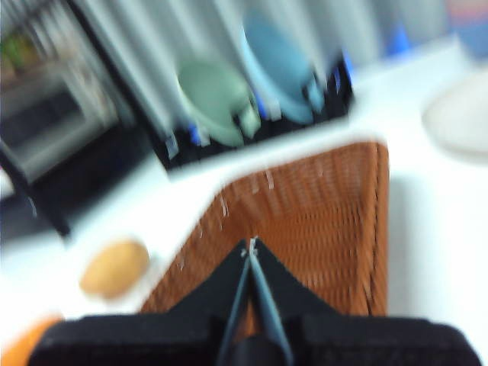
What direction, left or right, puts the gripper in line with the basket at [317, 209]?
right
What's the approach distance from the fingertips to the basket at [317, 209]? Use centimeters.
about 24.6 centimeters
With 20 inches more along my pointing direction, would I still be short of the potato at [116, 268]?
no
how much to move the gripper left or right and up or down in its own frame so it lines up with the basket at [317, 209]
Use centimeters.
7.6 centimeters right and 9.7 centimeters down
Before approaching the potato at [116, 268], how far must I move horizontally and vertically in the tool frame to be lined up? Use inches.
6.2 inches left and 6.7 inches down
